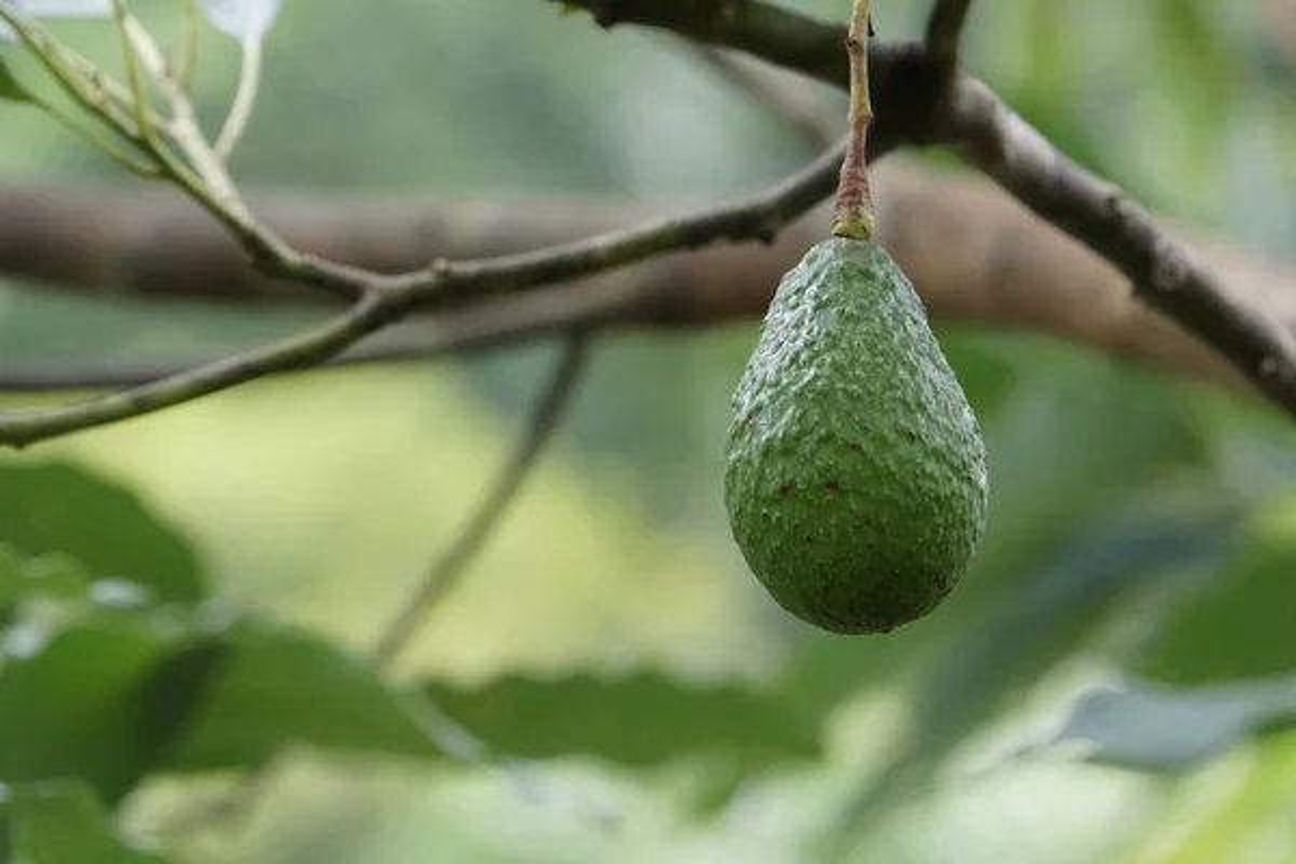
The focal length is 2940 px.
**Question:** The green avocado — real length in cm?
**Answer:** Best guess, 10.5 centimetres.

**Question:** What width must the gripper clear to close on the green avocado in cm?
**Answer:** Roughly 6.7 centimetres.

**Question:** Depth estimate for the green avocado, please. [cm]
**Answer:** Depth: 77.7 centimetres.

